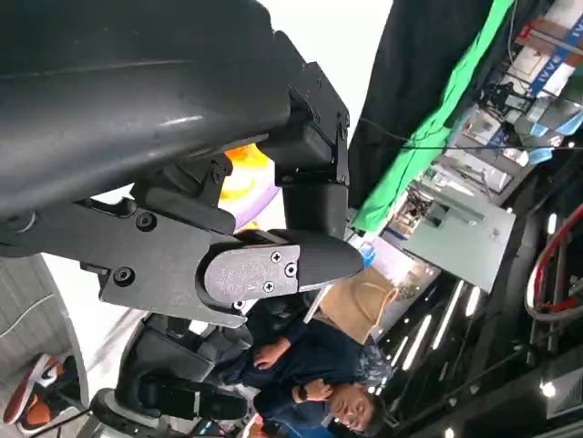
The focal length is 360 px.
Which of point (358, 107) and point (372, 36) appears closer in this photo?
point (372, 36)

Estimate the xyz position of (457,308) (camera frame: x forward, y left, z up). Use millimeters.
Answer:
(4894, -2210, -1216)

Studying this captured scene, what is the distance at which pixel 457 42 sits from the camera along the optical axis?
71.4cm

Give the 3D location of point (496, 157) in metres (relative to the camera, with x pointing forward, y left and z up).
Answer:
(5.594, -3.133, 0.992)

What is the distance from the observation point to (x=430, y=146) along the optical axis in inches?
41.66

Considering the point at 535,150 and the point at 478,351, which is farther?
the point at 478,351

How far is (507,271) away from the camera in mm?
4572

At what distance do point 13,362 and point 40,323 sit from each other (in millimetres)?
190

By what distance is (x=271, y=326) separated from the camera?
1.612 m

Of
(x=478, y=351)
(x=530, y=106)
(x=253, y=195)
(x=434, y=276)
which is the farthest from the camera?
(x=434, y=276)

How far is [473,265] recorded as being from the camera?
4.632 ft

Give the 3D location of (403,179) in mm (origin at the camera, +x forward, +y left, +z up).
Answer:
(1040, -309, 119)

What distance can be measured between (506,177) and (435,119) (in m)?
5.589

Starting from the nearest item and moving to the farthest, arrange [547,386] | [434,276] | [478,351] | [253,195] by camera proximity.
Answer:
[253,195], [547,386], [478,351], [434,276]

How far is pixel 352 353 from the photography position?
1.573 m

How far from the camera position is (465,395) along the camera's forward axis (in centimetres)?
384.9

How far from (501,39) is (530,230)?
493.4cm

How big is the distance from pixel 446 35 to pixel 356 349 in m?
1.298

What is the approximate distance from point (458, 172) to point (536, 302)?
2.433m

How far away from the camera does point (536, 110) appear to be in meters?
1.048

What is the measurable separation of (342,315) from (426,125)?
3.133 feet

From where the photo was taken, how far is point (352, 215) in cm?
111.4

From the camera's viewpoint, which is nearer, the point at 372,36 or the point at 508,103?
the point at 372,36
